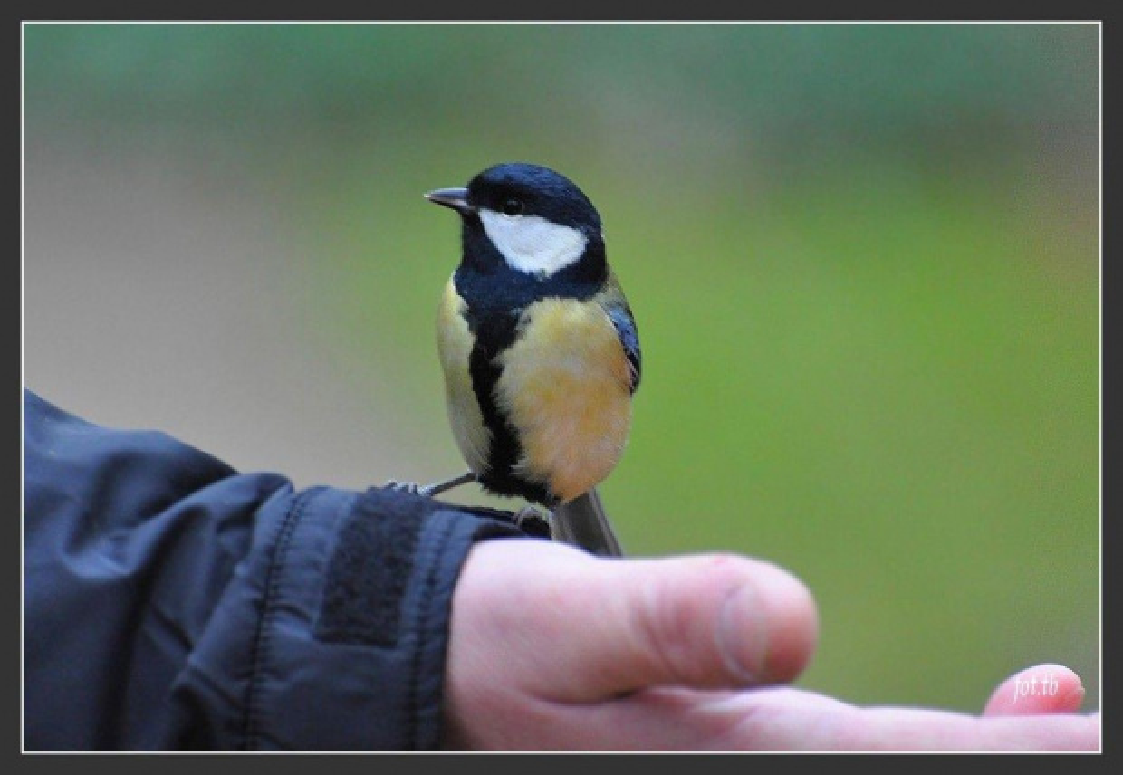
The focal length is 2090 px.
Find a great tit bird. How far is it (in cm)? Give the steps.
Pixel: (538, 348)
Endpoints: (513, 163), (564, 540)
Size in pixels = √((564 − 513)² + (540 − 163)²) = 380 px
Physical size ≈ 9.3 cm
Depth = focal length × physical size / size in pixels = 2090 × 9.3 / 380 = 51.1 cm
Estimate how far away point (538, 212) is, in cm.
49.8
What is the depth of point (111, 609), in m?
0.458
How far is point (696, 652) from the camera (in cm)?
40.7
